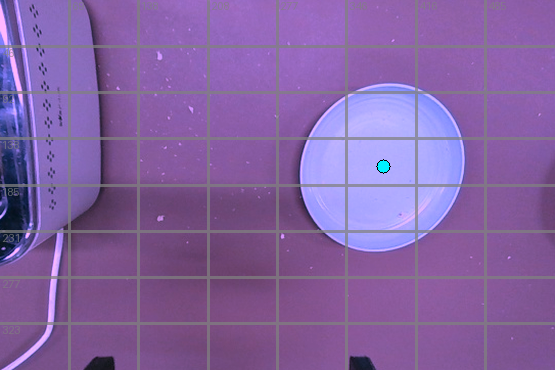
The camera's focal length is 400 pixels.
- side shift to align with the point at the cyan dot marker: Right: 162 millimetres.
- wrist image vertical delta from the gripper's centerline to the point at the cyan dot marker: Up: 94 millimetres.
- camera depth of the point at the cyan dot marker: 482 millimetres.
